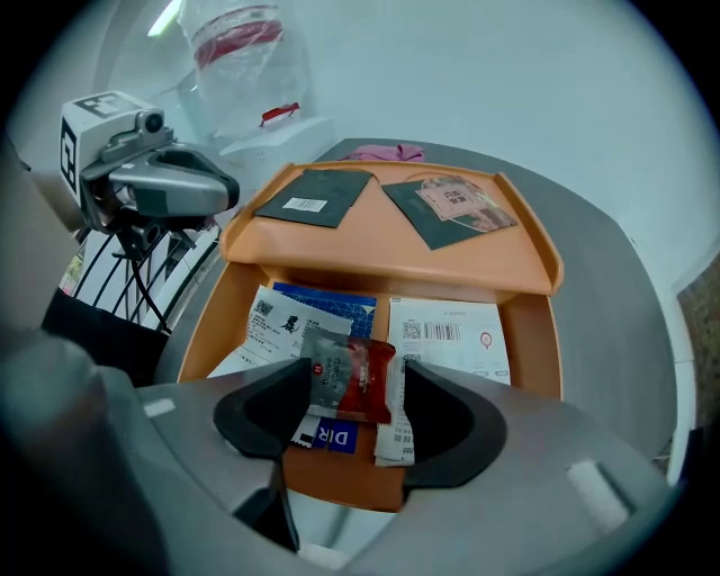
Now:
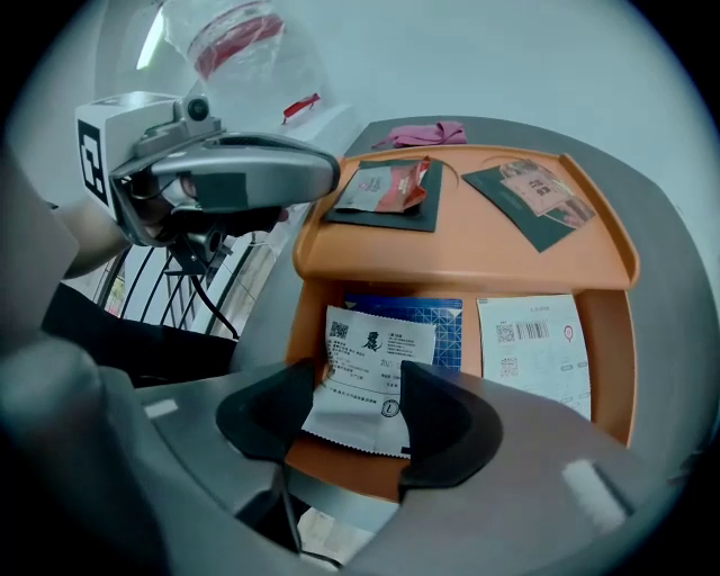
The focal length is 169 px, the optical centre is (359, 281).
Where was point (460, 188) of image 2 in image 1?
[376, 195]
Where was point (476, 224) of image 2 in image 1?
[377, 224]
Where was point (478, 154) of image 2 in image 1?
[409, 169]
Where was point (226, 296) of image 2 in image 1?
[183, 292]
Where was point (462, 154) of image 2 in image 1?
[391, 169]
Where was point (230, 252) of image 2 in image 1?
[193, 246]
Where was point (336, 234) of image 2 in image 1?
[261, 226]
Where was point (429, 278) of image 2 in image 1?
[321, 265]
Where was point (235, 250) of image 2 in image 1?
[200, 244]
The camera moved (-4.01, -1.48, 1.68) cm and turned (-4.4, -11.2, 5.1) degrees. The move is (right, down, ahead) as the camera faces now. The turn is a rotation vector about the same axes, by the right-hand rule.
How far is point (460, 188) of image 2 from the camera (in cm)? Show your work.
In image 1: (376, 195)
Lens distortion: too large to triangulate
Depth ≈ 10.1 cm
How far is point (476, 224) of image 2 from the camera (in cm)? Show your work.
In image 1: (377, 224)
Lens distortion: too large to triangulate
Depth ≈ 8.6 cm
